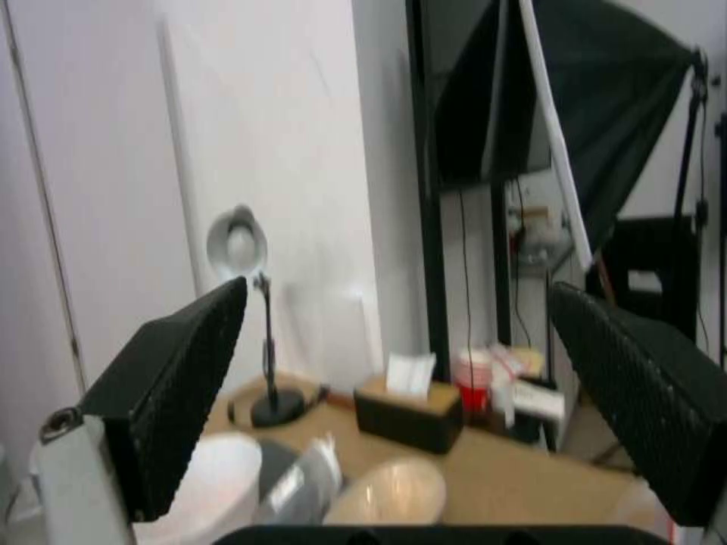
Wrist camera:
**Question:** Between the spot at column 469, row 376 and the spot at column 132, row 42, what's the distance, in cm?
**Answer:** about 144.0 centimetres

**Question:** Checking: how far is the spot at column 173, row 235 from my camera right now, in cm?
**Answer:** about 139.1 centimetres

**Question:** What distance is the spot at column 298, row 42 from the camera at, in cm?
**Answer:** about 95.3 centimetres

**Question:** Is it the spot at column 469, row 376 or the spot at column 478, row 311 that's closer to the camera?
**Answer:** the spot at column 469, row 376

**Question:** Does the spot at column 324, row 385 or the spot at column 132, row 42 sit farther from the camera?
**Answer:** the spot at column 132, row 42

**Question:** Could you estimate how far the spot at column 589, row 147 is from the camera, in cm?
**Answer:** about 104.1 centimetres

